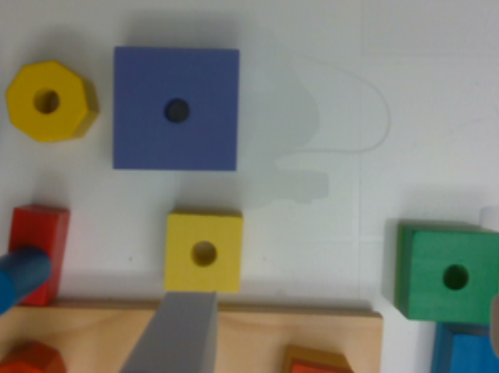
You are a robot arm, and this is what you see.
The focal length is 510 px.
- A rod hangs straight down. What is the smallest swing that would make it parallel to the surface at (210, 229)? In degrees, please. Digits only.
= 87
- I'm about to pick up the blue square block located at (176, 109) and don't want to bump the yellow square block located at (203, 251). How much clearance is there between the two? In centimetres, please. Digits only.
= 3
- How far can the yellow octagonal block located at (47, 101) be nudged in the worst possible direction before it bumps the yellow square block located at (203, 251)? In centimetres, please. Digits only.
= 8
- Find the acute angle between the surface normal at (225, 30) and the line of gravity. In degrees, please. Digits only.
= 0
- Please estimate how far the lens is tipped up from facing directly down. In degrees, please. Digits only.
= 5
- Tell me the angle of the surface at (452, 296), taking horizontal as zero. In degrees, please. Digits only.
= 1
